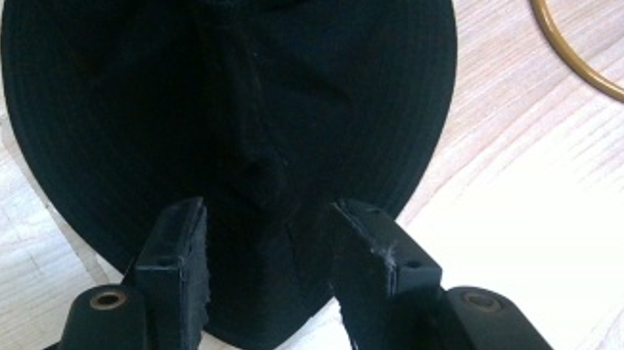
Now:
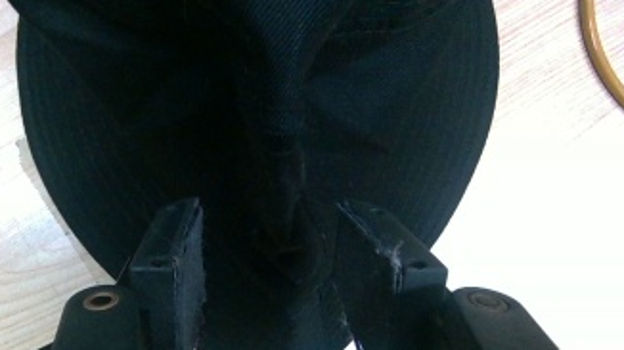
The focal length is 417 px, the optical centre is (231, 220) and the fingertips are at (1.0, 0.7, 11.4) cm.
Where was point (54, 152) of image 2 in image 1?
[35, 127]
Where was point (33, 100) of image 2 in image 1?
[15, 80]
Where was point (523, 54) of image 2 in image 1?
[480, 27]
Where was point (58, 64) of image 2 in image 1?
[39, 45]
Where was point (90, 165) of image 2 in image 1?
[70, 138]
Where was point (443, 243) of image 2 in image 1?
[408, 213]
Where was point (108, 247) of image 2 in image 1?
[89, 219]
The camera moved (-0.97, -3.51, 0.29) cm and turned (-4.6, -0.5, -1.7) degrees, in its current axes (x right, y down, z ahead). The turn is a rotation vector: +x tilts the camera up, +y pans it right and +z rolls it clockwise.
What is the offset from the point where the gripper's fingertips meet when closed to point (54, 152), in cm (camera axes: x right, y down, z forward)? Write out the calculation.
Match in image 1: (35, 127)
Lens distortion: small
Corrected for the turn = (35, 127) rotated by (4.6, 0.5, 1.7) degrees = (39, 86)
Parallax in y = 86 - 152 = -66 px
Pixels from centre = 86 - 220 = -134 px
Depth = (focal length * move down - pixels from centre * move ahead) / parallax = (417 * (-3.51) - (-134) * 0.29) / (-66) = (-1463.67 - (-38.86)) / (-66) = -1424.81 / (-66) = 21.6 cm
Right of the camera = (x - centre x) * depth / focal length = (54 - 231) * 21.6 / 417 = -9.2 cm
Down from the camera = (y - centre y) * depth / focal length = (152 - 220) * 21.6 / 417 = -3.5 cm
From the fingertips = (right, down, depth) - fingertips = (-9.2, -3.5, 21.6) - (1.0, 0.7, 11.4) = (-10.2, -4.2, 10.2) cm
Would closing now pinch that exact spot? no
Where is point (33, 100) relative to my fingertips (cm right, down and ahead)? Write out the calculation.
Match in image 1: (15, 80)
Lens distortion: small
Corrected for the turn = (15, 80) rotated by (4.6, 0.5, 1.7) degrees = (18, 36)
Parallax in y = 36 - 100 = -64 px
Pixels from centre = 36 - 220 = -184 px
Depth = (focal length * move down - pixels from centre * move ahead) / parallax = (417 * (-3.51) - (-184) * 0.29) / (-64) = (-1463.67 - (-53.36)) / (-64) = -1410.31 / (-64) = 22.0 cm
Right of the camera = (x - centre x) * depth / focal length = (33 - 231) * 22.0 / 417 = -10.4 cm
Down from the camera = (y - centre y) * depth / focal length = (100 - 220) * 22.0 / 417 = -6.3 cm
From the fingertips = (right, down, depth) - fingertips = (-10.4, -6.3, 22.0) - (1.0, 0.7, 11.4) = (-11.4, -7.0, 10.6) cm
Would closing now pinch that exact spot? no
